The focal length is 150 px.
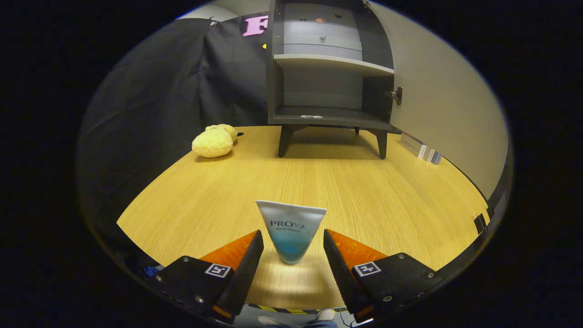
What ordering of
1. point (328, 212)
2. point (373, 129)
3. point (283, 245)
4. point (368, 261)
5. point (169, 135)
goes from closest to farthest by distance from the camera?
point (368, 261) → point (283, 245) → point (328, 212) → point (373, 129) → point (169, 135)

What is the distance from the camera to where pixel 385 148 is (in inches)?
15.93

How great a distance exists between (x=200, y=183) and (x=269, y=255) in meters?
0.26

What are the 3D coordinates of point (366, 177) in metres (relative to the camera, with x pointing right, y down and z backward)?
(0.177, 0.022, -0.337)

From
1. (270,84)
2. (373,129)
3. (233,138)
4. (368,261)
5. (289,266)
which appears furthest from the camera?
(233,138)

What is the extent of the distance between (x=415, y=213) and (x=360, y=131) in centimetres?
55.3

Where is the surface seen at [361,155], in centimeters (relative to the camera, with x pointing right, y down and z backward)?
(21.2, -5.5, -44.3)

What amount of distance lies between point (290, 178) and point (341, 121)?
0.696 feet

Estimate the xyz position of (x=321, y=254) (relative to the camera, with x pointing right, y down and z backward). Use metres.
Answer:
(0.037, 0.135, -0.174)

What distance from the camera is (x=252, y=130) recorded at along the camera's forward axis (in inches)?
24.75

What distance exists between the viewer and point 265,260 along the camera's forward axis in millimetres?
164

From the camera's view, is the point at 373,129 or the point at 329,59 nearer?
the point at 329,59

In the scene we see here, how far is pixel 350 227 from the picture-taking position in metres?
0.21

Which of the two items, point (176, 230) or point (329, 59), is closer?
point (176, 230)

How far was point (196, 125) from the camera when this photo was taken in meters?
0.78

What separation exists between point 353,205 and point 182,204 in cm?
35.4

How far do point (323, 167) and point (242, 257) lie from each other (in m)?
0.32

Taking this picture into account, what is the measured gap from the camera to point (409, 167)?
377 millimetres

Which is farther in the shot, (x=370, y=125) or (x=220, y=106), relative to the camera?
(x=220, y=106)

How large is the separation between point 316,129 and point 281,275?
2.119 feet

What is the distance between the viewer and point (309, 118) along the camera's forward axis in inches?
14.10

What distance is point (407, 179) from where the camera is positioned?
0.33 metres

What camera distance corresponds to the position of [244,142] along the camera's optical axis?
518 mm
